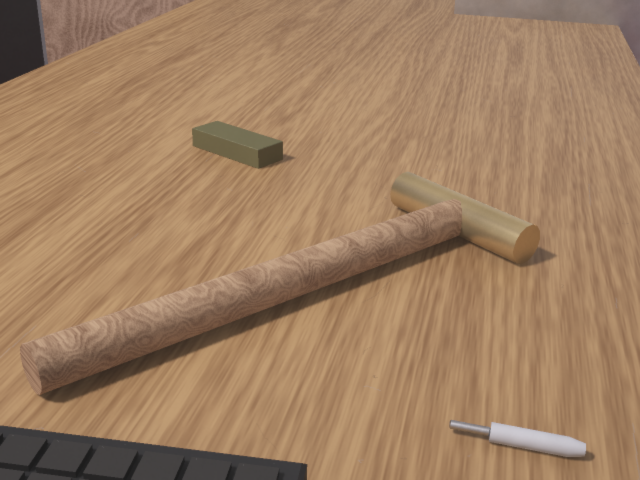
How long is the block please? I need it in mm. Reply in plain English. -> 83 mm, roughly.
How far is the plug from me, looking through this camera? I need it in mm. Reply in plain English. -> Estimated at 342 mm.
